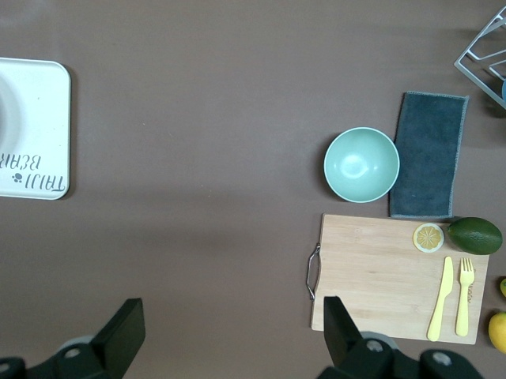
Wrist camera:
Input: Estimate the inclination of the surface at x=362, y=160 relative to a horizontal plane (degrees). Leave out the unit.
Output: 13
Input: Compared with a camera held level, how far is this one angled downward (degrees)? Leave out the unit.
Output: 85
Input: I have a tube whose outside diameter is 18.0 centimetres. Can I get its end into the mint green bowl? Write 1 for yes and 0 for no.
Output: 0
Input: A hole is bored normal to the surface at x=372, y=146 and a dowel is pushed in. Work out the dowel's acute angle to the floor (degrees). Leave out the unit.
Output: 57
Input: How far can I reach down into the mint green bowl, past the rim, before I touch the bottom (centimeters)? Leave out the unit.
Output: 3.5
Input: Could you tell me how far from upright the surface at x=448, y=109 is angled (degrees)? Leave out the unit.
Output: 88
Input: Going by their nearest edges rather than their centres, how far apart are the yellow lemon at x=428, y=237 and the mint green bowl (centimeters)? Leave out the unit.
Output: 10.6
